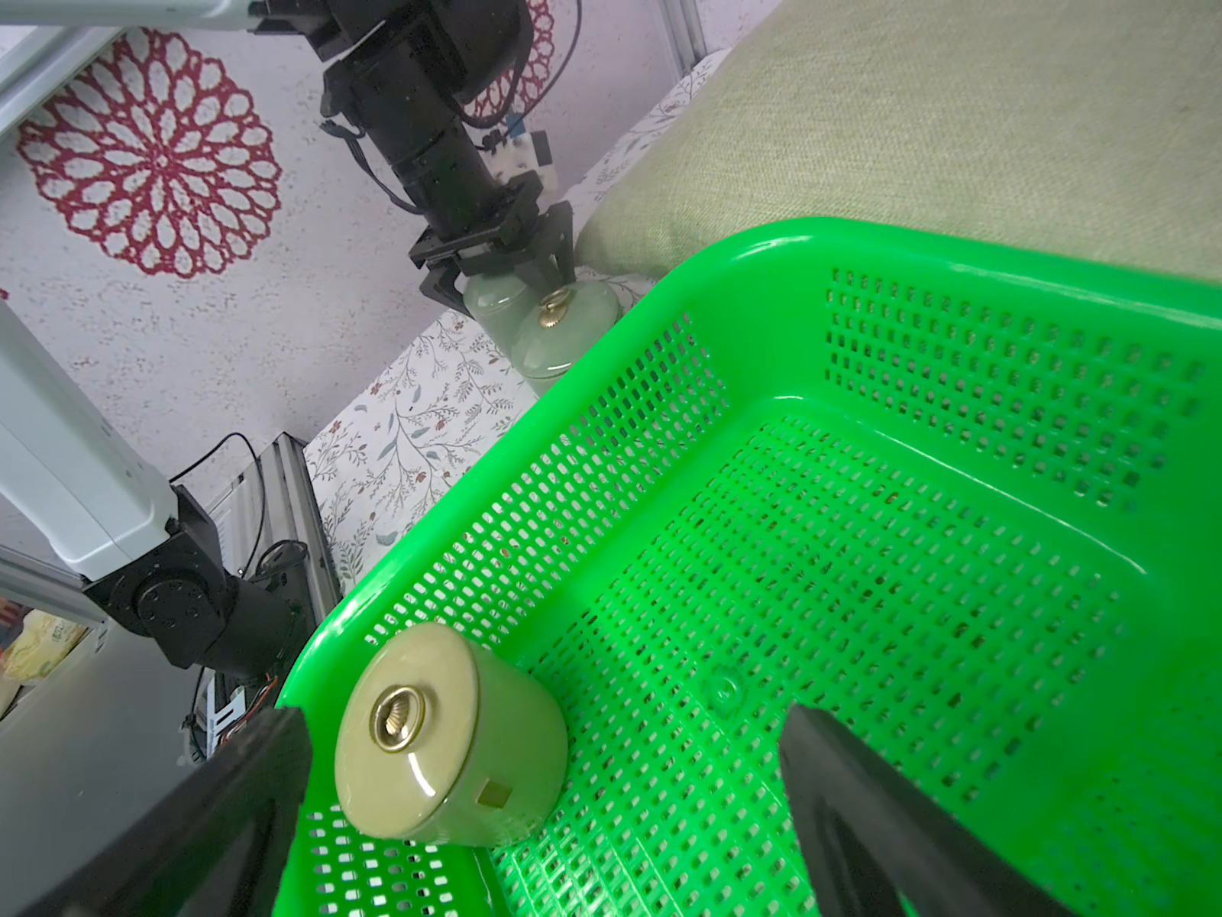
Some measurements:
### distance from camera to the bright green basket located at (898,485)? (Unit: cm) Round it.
Somewhere near 26 cm.

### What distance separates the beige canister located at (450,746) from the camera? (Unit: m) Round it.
0.20 m or so.

